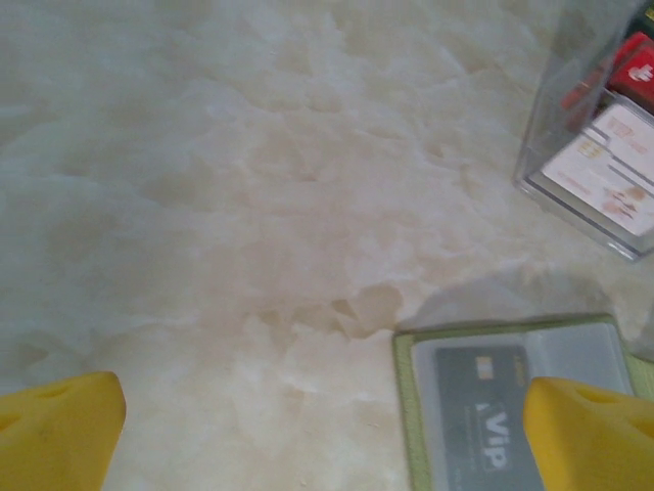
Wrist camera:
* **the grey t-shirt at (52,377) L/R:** Not visible
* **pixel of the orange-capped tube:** Not found
